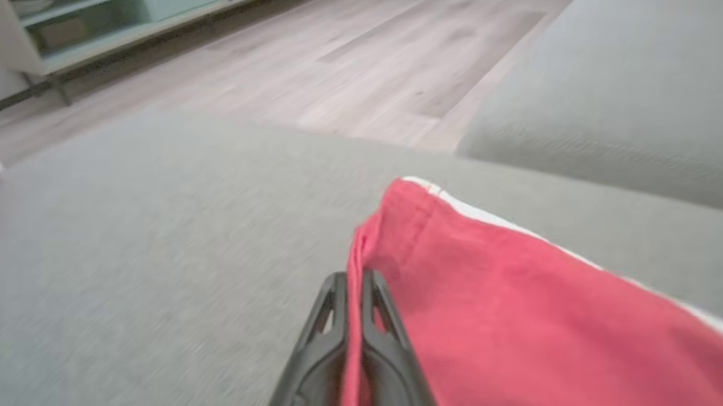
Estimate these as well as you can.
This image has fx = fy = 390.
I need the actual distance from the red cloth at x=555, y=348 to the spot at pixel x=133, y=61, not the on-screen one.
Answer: 242.4 cm
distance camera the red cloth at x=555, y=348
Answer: 15.0 cm
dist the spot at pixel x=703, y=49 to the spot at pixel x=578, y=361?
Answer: 53.8 cm
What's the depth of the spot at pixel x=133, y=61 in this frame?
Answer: 207.1 cm
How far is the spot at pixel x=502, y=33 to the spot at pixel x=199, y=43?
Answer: 152.6 cm
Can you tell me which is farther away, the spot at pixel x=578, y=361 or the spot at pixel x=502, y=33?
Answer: the spot at pixel x=502, y=33
